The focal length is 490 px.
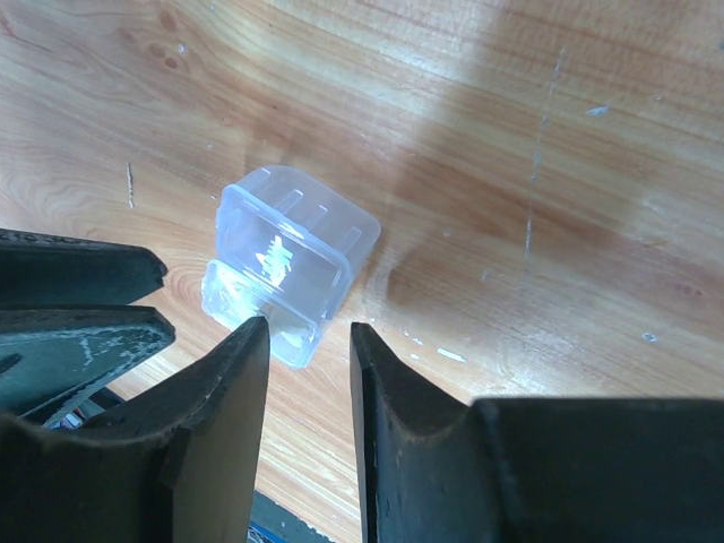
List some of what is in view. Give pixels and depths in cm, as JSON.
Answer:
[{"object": "box", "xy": [289, 255], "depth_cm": 12.5}]

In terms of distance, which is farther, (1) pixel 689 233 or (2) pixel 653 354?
(2) pixel 653 354

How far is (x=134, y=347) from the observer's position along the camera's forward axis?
0.122 m

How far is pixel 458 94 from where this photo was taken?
10.4 centimetres

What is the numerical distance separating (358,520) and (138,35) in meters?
0.250

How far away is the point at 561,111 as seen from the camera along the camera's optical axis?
9.7 cm

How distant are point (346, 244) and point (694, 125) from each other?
2.90 inches

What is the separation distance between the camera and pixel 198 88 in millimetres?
135

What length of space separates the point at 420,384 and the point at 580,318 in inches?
2.13

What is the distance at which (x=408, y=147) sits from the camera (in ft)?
0.383

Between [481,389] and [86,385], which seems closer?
[86,385]

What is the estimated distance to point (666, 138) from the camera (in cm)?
9.2

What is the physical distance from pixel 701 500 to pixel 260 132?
0.126m

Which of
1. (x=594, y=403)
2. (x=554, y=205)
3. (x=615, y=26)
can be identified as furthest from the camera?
(x=554, y=205)

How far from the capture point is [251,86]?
127 mm

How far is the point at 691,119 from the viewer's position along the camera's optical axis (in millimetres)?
89

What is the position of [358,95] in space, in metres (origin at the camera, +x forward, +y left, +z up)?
(0.115, 0.001, 0.042)

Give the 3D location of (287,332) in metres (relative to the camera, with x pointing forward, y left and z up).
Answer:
(0.142, 0.022, -0.018)
